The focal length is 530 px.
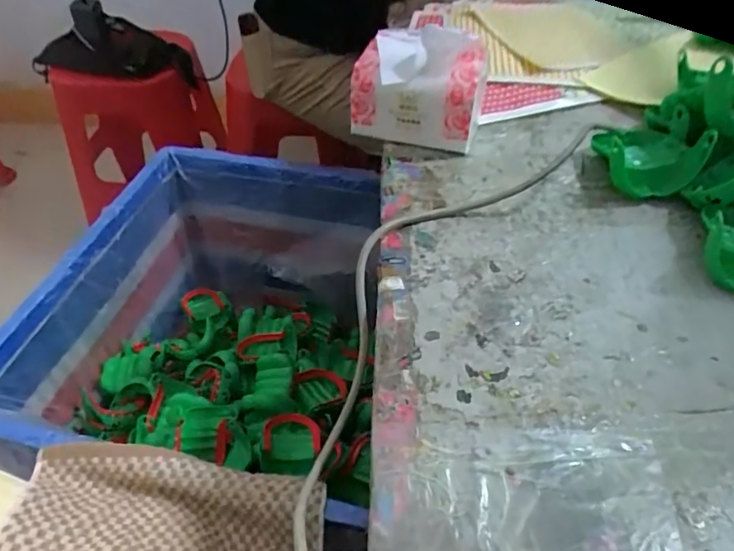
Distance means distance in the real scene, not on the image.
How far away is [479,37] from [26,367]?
0.74 m

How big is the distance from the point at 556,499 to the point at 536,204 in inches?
10.48

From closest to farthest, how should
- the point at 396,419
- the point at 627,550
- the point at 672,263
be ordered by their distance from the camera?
the point at 627,550, the point at 396,419, the point at 672,263

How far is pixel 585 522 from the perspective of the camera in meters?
0.30

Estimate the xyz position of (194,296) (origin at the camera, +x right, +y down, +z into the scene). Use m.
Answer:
(-0.360, 0.044, 1.100)

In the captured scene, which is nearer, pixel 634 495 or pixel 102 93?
pixel 634 495

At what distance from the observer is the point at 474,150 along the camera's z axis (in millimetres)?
536

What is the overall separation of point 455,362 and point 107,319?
74.8 cm

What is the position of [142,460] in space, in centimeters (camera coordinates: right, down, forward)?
(-25.6, 21.1, 60.0)

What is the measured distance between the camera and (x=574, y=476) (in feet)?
1.06

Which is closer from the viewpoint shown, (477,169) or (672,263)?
(672,263)

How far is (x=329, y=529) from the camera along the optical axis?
0.57 meters

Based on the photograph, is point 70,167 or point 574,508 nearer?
point 574,508

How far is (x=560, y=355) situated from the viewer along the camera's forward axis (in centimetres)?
38.4

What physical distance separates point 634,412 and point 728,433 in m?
0.06

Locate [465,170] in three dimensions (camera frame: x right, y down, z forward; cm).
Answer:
(9.7, -10.3, 51.8)

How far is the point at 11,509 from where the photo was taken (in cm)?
51.6

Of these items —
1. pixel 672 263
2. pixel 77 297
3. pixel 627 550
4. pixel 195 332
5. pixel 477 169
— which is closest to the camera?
pixel 627 550

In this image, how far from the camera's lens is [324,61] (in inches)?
31.46

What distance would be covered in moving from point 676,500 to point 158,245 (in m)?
0.93

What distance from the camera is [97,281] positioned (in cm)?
87.3

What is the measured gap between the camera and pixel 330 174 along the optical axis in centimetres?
92.2

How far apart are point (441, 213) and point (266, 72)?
53.4 centimetres
